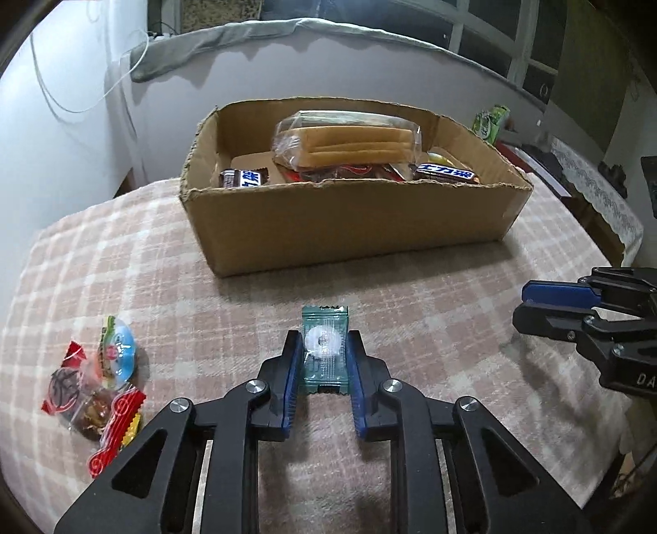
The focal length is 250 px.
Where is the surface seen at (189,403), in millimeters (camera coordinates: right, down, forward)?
(-44, 42, 67)

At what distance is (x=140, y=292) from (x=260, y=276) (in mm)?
85

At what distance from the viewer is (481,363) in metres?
0.122

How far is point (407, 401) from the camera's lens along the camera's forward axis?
6.9 cm

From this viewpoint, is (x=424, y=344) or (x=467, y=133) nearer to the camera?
(x=424, y=344)

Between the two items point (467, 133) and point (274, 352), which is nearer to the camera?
point (274, 352)

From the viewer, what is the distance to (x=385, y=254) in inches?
6.64

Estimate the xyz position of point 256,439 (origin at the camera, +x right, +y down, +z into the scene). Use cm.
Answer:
(-2.1, 5.3, 6.6)

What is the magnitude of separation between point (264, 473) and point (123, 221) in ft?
0.741

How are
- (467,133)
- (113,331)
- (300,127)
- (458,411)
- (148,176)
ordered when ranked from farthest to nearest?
(148,176)
(467,133)
(300,127)
(113,331)
(458,411)

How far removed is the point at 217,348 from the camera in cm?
12.0

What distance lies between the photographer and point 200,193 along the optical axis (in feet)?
0.317

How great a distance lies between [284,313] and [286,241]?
39 millimetres

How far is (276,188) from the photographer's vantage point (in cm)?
10.1

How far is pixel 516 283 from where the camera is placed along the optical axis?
164 millimetres

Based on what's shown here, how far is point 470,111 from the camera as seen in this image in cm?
62.2

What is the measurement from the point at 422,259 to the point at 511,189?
8.6cm

